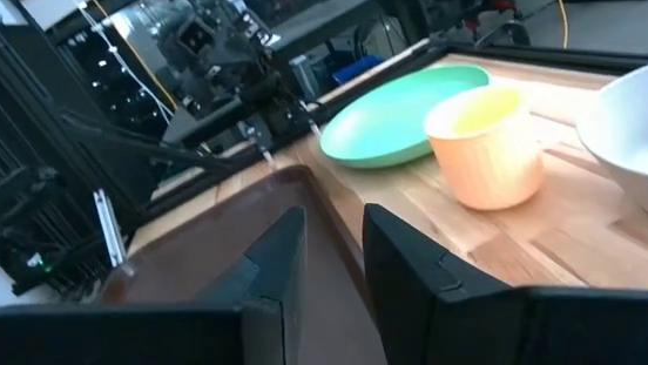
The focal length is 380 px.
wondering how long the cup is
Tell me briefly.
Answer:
Around 5 inches, longest side.
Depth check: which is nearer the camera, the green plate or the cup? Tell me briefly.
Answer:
The cup is the nearer one.
